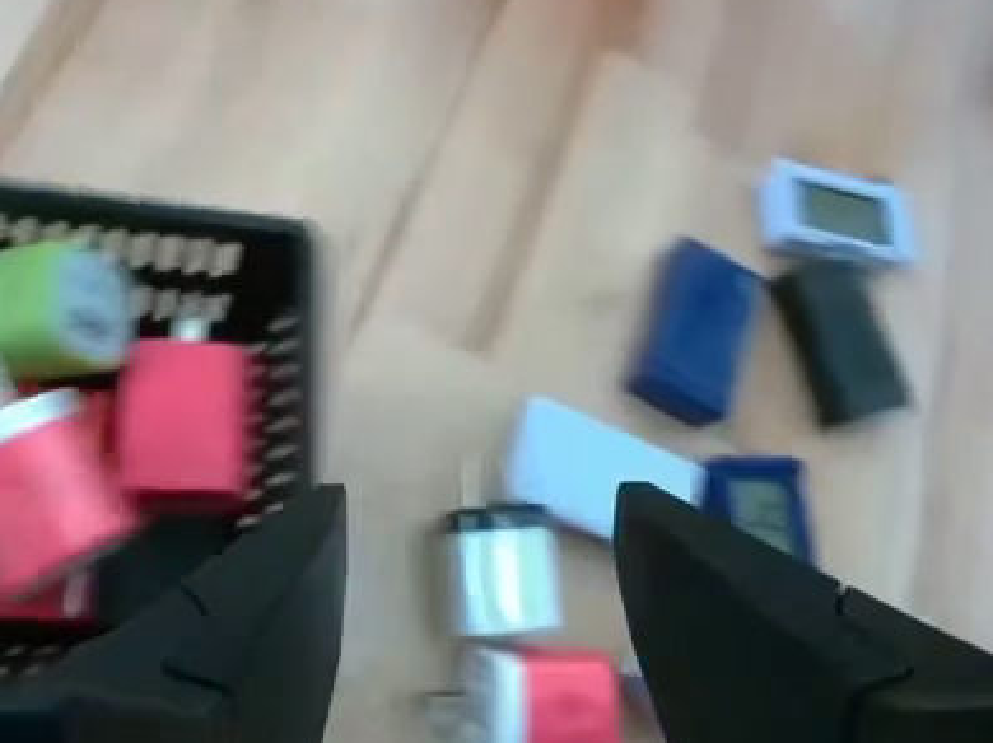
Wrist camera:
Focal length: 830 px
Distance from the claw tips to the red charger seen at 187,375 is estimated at 11.7 centimeters.
